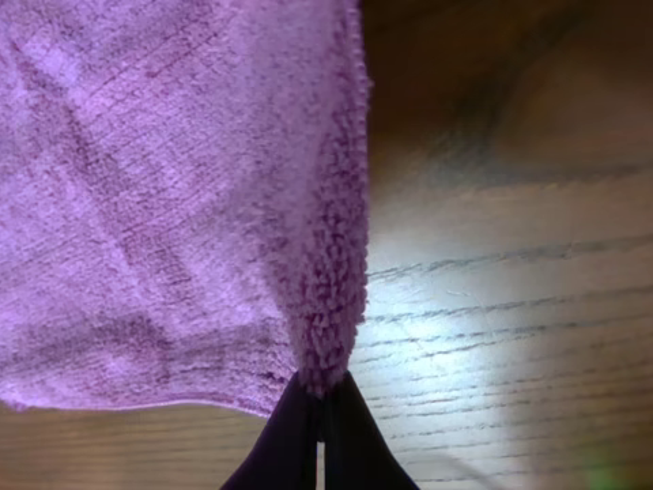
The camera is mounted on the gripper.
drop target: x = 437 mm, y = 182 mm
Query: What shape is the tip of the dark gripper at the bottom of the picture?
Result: Pointed, like a narrow triangle
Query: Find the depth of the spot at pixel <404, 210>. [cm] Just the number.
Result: 14.9
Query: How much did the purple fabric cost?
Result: Can't tell from the photo
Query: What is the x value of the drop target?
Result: The drop target's x value is 437 mm.
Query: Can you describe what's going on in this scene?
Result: A dark gripper reaches up from the bottom edge, with its tip at the corner of a fuzzy purple cloth. The cloth lies over a brown wood-grain surface, which has a bright patch of reflected light on the right.
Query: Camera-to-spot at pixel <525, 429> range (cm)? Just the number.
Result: 16.2
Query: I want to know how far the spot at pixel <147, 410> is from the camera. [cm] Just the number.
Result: 22.0
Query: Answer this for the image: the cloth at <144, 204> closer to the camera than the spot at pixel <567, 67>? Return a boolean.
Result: False
